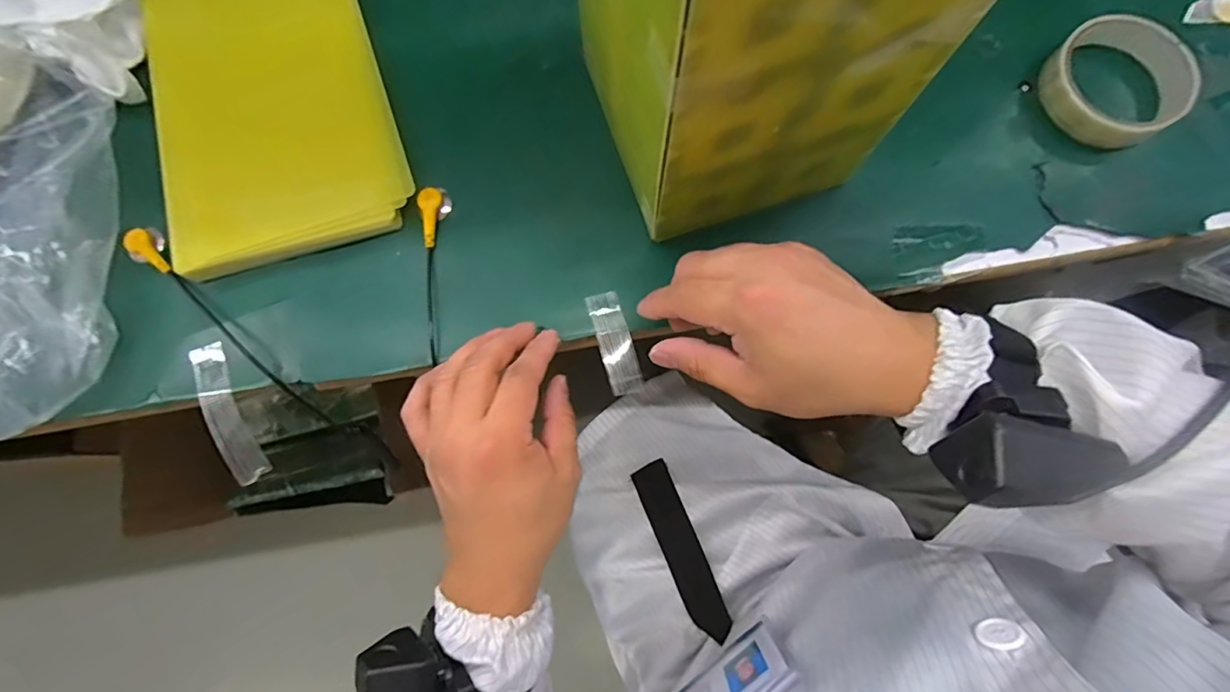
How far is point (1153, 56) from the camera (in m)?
0.352
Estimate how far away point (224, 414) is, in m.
0.336
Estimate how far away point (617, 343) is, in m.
0.338
